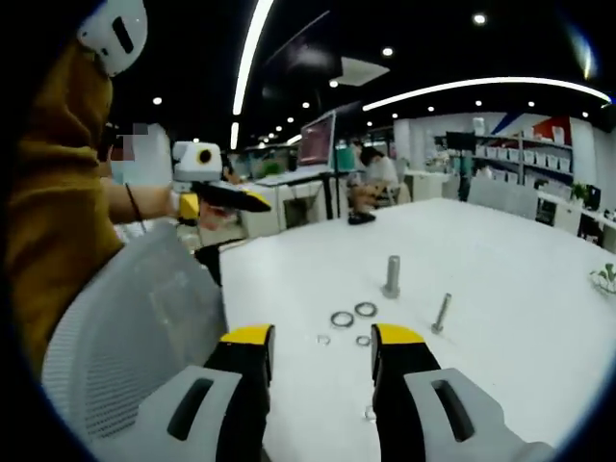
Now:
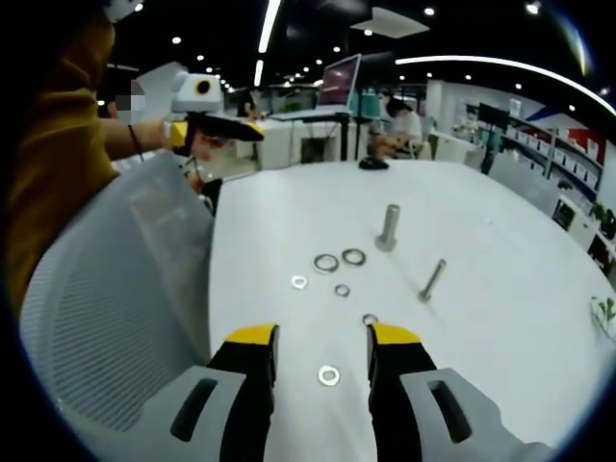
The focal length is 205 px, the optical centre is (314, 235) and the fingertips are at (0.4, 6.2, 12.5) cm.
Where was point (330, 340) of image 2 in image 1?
[356, 388]
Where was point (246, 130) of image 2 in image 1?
[251, 200]
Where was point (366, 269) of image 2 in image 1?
[379, 318]
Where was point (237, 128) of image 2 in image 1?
[241, 198]
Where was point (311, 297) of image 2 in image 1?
[335, 351]
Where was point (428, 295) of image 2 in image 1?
[441, 327]
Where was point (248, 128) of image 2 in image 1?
[253, 198]
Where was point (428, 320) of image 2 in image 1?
[443, 346]
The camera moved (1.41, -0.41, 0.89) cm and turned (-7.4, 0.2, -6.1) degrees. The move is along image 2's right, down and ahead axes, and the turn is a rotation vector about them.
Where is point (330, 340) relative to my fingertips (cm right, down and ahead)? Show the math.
In image 1: (356, 388)
Lens distortion: too large to triangulate
Depth by eye ≈ 17.9 cm
Right of the camera ≈ 1.6 cm
Down from the camera ≈ 10.1 cm
Offset = (right, down, depth) − fingertips = (1.6, 10.1, 17.9) − (0.4, 6.2, 12.5) = (1.2, 3.9, 5.4) cm
Between the fingers? no
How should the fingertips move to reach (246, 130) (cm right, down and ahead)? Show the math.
In image 1: (251, 200)
Lens distortion: too large to triangulate
Depth by eye ≈ 23.5 cm
Right of the camera ≈ -8.9 cm
Down from the camera ≈ -13.9 cm
Offset = (right, down, depth) − fingertips = (-8.9, -13.9, 23.5) − (0.4, 6.2, 12.5) = (-9.3, -20.1, 11.0) cm
Between the fingers? no
